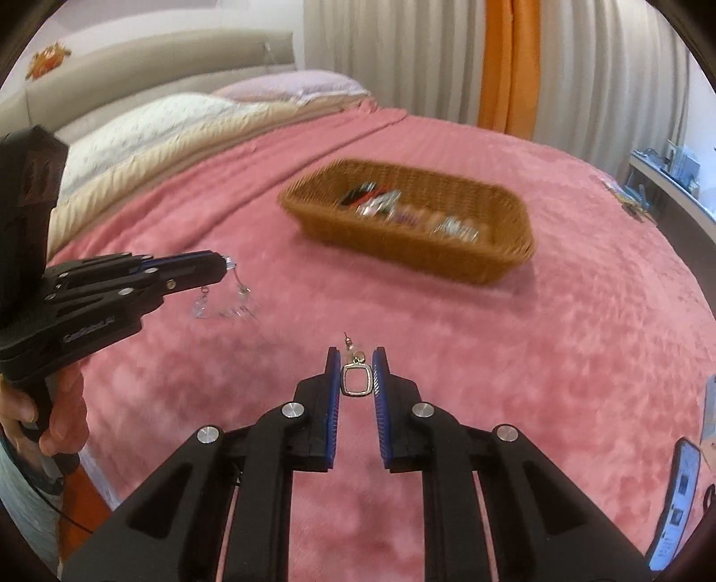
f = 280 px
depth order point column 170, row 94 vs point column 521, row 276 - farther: Point column 170, row 94.
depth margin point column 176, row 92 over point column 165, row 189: 0.324 meters.
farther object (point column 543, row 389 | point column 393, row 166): Point column 393, row 166.
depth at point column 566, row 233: 0.362 meters.
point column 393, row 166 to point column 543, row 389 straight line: 0.354 meters.
